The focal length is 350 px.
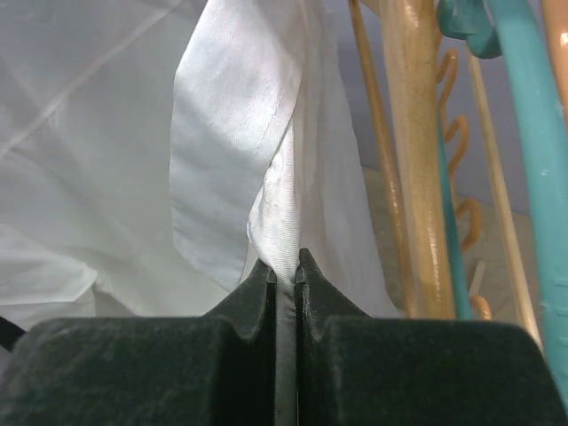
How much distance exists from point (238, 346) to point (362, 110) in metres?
0.593

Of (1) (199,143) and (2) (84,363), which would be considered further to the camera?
(1) (199,143)

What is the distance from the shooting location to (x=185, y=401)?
30mm

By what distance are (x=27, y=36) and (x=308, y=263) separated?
0.369m

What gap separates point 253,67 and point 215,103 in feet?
0.060

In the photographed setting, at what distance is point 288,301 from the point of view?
10.8cm

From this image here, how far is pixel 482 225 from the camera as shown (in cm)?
59.4

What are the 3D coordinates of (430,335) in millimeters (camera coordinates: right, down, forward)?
(14, 11, 33)

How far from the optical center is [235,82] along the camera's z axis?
0.382 feet

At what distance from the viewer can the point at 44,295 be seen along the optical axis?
392 millimetres

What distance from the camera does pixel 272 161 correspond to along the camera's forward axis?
0.122 metres

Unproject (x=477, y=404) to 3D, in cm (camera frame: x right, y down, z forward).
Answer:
(1.6, 1.6, 3.0)

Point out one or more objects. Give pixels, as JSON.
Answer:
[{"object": "hanger", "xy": [414, 160]}]

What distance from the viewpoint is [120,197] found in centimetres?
44.0

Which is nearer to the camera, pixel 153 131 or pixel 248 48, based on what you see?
pixel 248 48

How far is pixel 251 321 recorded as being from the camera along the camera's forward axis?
0.239 feet

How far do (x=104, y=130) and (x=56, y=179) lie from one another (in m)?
0.075

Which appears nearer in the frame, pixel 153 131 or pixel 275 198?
pixel 275 198
